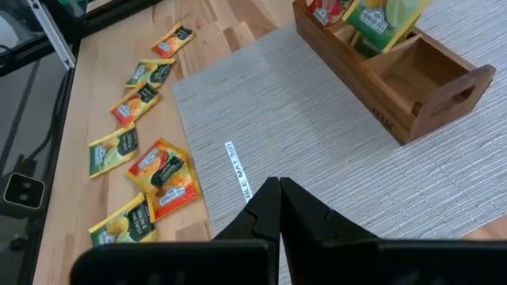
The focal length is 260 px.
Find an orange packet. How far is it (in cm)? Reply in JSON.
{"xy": [178, 36], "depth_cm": 48.2}
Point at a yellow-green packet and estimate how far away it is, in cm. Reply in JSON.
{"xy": [113, 150], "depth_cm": 37.0}
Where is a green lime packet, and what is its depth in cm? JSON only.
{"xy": [381, 18], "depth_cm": 26.9}
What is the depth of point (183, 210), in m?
0.291
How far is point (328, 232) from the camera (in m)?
0.061
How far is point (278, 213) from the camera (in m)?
0.073
